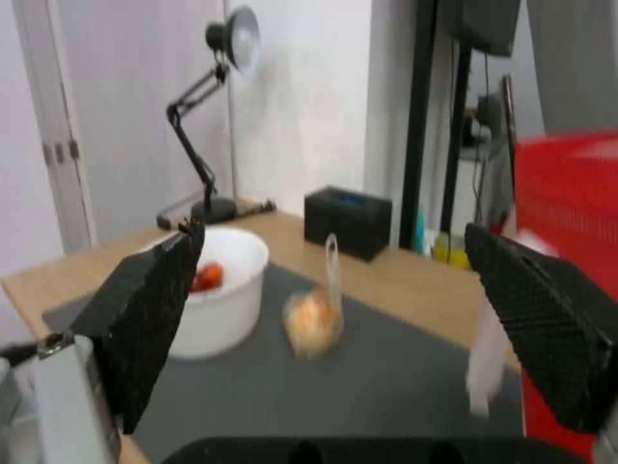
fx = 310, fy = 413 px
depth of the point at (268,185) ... 108 cm.
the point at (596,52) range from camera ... 121 cm.
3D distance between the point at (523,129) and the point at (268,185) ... 227 cm.
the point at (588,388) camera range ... 7 cm.
